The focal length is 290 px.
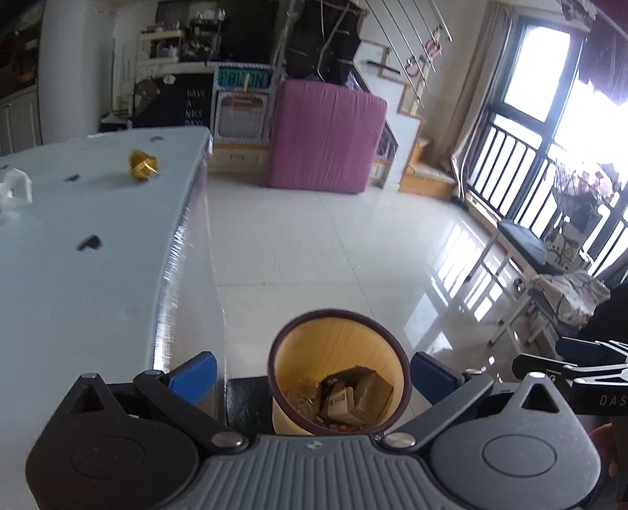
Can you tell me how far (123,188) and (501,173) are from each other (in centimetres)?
274.8

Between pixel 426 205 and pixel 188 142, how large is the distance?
7.333ft

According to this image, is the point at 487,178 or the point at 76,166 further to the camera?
the point at 487,178

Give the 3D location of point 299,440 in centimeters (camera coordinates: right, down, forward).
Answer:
(-0.3, 3.7, 6.2)

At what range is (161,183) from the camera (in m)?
0.32

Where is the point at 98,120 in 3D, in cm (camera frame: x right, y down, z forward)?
(-168.7, -128.8, 154.6)

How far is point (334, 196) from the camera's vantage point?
2.01 m

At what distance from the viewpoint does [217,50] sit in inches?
56.02

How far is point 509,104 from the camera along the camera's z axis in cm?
181.6

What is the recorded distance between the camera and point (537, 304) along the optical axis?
0.96 meters

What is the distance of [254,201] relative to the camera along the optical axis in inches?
69.35

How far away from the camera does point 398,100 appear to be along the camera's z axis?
177.9cm

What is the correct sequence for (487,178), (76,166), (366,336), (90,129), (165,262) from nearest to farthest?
(165,262), (76,166), (366,336), (90,129), (487,178)

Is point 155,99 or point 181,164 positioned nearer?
point 181,164

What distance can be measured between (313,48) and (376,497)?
2.02m

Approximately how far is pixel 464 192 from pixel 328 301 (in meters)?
2.07

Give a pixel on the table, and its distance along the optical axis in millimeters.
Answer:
(79, 275), 189 millimeters

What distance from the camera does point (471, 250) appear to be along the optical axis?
1.93 m

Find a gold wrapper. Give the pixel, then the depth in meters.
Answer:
[143, 166], 0.306 meters
